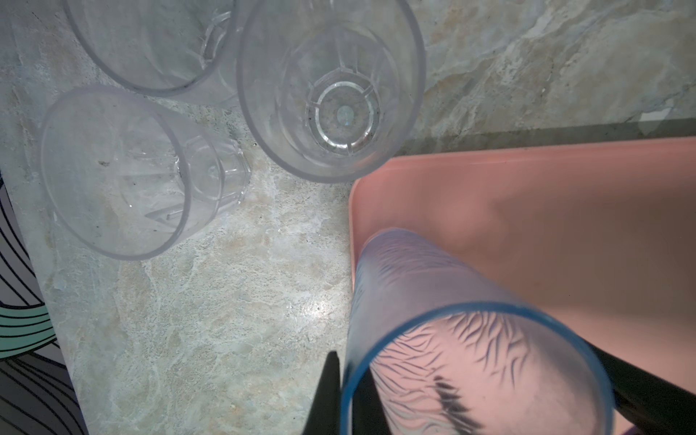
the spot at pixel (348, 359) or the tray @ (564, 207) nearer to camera The spot at pixel (348, 359) is closer.
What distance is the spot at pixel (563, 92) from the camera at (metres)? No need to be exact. Depth: 0.18 m.
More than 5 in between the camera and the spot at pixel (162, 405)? yes
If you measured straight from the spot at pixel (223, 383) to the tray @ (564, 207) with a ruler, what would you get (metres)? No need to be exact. roughly 0.35 m
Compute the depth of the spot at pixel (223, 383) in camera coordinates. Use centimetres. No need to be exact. Depth: 26 cm.
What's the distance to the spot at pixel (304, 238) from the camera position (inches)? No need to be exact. That's 9 in.
